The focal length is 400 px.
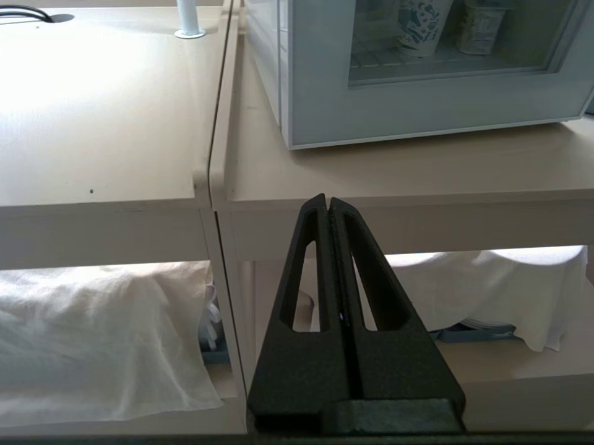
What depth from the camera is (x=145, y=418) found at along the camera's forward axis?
741 mm

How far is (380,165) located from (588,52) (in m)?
0.258

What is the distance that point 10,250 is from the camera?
428 millimetres

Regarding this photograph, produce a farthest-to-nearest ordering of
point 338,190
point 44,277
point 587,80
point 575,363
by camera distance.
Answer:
point 575,363, point 44,277, point 587,80, point 338,190

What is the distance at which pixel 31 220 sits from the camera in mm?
402

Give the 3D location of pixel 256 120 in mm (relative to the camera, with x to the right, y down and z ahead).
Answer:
(-52, -129, 517)

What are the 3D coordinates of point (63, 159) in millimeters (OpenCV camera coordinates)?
(-258, -70, 444)

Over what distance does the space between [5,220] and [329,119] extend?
342 mm

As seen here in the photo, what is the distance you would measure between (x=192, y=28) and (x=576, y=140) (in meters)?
0.624

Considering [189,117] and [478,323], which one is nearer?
[189,117]

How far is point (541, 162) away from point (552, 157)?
0.020 metres

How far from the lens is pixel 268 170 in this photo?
17.31 inches

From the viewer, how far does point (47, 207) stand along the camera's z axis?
1.287 feet

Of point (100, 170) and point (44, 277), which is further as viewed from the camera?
point (44, 277)

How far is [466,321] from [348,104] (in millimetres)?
586

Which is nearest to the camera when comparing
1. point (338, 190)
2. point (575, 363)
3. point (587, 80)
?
point (338, 190)

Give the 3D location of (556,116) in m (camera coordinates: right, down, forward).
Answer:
(0.314, -0.129, 0.496)

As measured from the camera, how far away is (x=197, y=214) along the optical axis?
1.366 ft

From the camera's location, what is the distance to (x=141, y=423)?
0.743 metres

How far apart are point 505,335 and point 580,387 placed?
19.6cm

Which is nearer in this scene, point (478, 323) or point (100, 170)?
point (100, 170)

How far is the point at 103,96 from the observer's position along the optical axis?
0.553 metres

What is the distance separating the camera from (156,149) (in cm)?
46.0
